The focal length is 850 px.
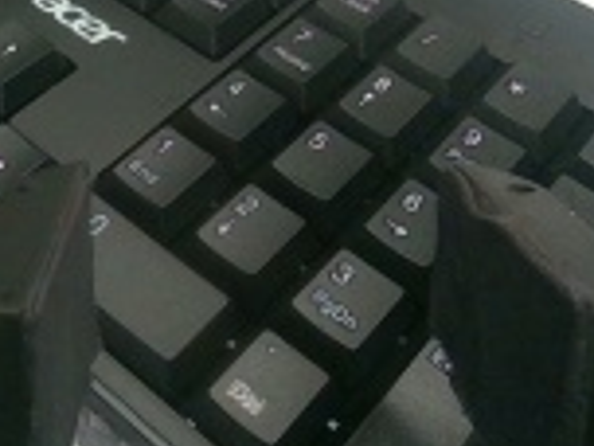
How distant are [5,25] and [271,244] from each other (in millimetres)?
71

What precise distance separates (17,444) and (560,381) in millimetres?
47

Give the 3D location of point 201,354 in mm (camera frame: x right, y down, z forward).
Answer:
(-15, 19, 127)

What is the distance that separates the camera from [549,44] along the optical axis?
175mm

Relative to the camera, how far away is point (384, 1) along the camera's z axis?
0.172 m

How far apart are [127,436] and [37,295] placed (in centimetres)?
5.8

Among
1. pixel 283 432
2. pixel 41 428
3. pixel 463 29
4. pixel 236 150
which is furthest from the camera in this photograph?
pixel 463 29

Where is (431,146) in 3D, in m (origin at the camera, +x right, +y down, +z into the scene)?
(0.024, -0.014, 0.156)

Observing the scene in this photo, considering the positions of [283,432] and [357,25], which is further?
[357,25]

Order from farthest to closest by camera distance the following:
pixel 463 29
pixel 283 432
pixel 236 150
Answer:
pixel 463 29 > pixel 236 150 > pixel 283 432

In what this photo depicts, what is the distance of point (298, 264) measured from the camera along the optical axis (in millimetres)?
138

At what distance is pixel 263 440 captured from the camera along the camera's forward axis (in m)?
0.118

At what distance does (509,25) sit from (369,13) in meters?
0.029

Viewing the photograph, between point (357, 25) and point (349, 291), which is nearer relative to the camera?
point (349, 291)

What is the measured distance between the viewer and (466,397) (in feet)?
0.328

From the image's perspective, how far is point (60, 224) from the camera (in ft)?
0.274

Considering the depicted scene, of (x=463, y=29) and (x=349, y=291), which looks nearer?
(x=349, y=291)

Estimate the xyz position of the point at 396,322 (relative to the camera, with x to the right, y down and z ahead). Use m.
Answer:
(0.015, 0.015, 0.133)

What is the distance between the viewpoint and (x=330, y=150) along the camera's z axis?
0.149 metres

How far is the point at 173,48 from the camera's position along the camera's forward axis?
0.164 meters

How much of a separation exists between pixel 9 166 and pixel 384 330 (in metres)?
0.068

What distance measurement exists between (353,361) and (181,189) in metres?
0.040

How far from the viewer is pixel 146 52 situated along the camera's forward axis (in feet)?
0.535
